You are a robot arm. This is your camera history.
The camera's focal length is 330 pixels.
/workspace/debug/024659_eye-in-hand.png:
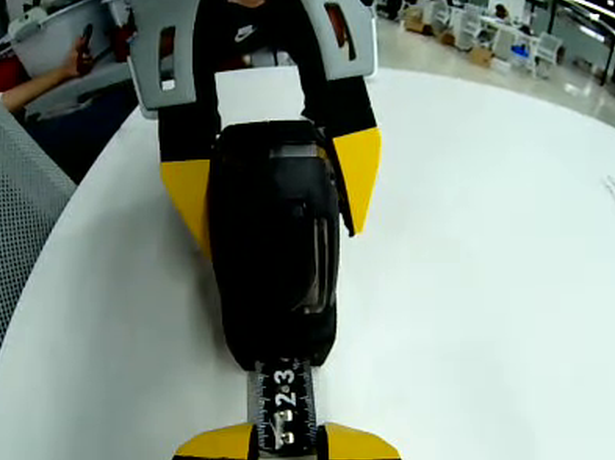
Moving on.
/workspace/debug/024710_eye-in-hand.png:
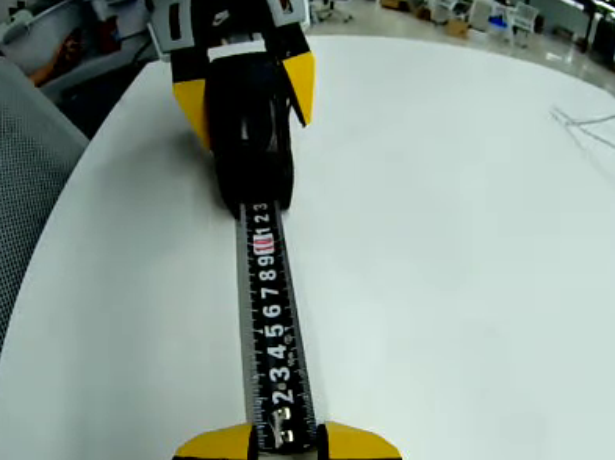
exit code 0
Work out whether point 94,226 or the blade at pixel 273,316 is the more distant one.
point 94,226
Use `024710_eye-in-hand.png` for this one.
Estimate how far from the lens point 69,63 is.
88.3 centimeters
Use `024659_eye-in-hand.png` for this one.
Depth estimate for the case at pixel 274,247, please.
10.7 centimeters
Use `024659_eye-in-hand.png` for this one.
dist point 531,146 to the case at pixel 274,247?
36.3 centimeters
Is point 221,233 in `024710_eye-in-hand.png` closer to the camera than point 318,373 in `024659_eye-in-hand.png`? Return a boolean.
false
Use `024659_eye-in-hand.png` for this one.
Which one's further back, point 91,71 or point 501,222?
point 91,71
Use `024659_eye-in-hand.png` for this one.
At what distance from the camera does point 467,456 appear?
10.7 centimeters
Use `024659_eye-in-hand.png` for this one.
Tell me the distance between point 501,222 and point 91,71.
126.2 centimeters
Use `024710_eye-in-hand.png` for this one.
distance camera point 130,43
95.5 centimeters
